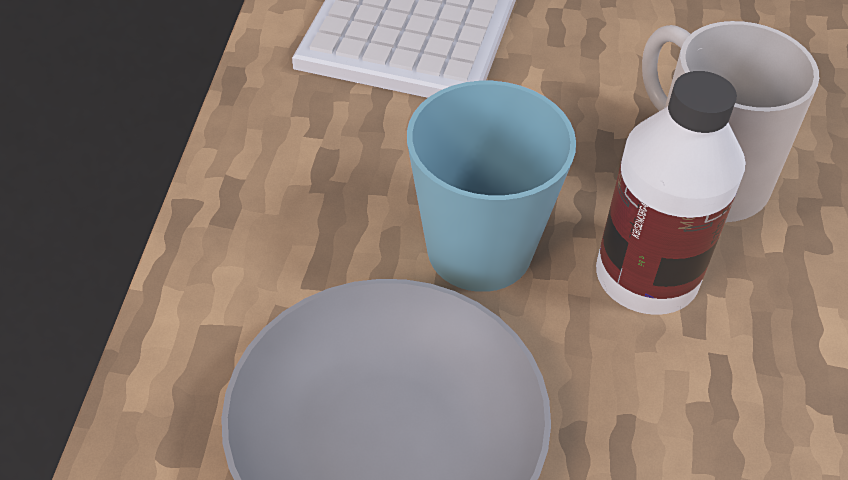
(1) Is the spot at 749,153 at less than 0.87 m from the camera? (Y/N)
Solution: Y
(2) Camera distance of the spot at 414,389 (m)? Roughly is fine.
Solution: 0.53 m
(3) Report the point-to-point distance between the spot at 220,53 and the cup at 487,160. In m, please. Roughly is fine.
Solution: 1.33 m
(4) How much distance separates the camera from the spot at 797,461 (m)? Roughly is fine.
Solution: 0.52 m
